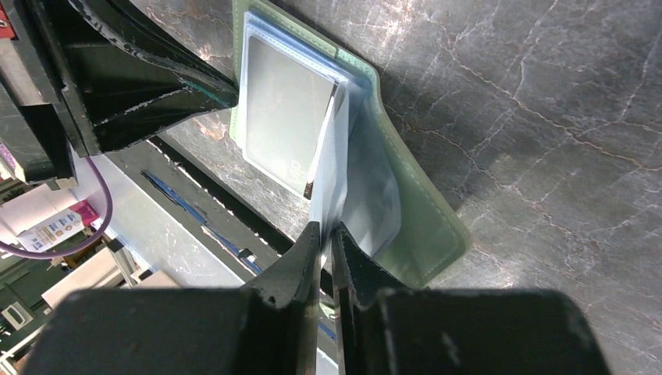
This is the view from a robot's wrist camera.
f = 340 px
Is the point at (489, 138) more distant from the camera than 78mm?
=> yes
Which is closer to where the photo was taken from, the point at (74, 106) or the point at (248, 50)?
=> the point at (74, 106)
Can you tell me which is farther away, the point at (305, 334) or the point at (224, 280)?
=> the point at (224, 280)
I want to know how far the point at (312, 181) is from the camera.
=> approx. 195mm
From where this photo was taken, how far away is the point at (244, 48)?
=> approx. 167mm
